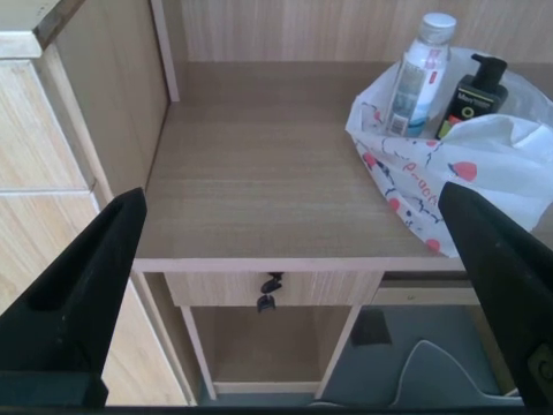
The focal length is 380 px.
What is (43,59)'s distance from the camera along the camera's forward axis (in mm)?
263

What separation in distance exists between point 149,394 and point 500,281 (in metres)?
0.844

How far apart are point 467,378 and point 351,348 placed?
307 millimetres

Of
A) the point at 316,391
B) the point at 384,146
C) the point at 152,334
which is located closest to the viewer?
the point at 384,146

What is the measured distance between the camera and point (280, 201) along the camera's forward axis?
0.490 metres

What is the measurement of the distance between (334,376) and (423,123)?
0.746 m

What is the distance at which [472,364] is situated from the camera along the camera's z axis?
1052 millimetres

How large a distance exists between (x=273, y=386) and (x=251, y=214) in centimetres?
58.9

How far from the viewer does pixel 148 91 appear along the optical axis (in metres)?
0.506

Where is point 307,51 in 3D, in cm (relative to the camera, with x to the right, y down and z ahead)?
(5.4, -28.3, 69.9)

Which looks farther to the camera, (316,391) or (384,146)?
(316,391)

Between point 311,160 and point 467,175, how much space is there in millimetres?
203

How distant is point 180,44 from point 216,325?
639mm

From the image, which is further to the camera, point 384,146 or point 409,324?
point 409,324

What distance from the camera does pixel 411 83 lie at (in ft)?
1.561

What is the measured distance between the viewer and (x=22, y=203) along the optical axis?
0.348 m

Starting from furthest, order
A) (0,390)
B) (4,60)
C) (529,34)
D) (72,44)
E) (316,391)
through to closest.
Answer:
1. (316,391)
2. (529,34)
3. (72,44)
4. (4,60)
5. (0,390)

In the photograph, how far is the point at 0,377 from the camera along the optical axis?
0.062 m

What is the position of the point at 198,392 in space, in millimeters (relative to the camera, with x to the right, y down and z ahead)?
(-191, 452, 904)

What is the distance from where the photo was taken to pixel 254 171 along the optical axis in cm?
52.3

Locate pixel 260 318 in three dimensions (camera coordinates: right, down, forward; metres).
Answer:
(-0.041, 0.283, 0.953)

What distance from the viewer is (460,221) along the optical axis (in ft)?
0.396

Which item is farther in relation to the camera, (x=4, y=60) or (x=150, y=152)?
(x=150, y=152)
